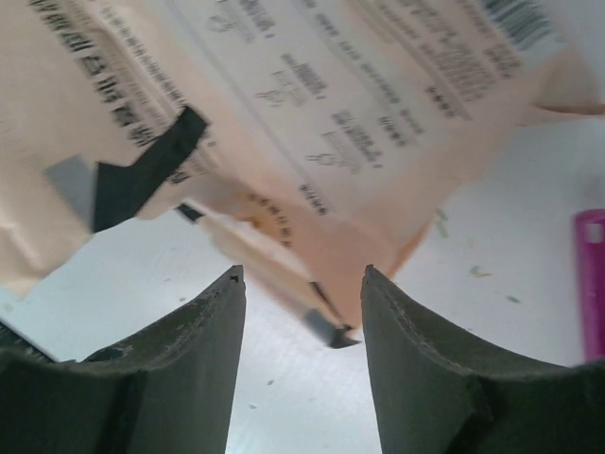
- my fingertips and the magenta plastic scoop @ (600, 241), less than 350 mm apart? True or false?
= true
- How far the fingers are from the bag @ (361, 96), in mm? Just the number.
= 99
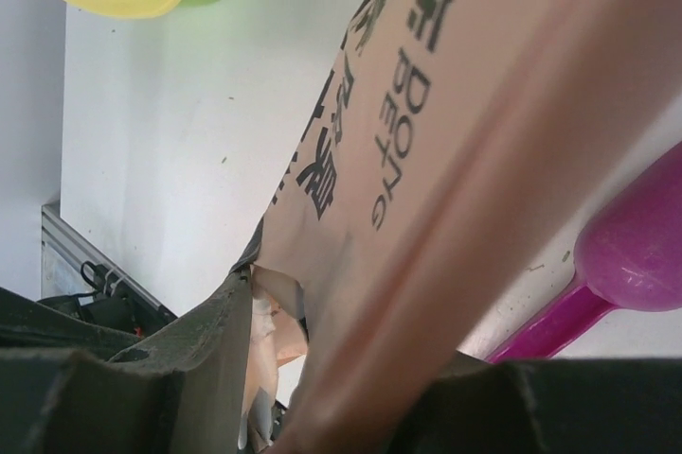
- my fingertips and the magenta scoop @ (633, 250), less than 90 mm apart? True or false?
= false
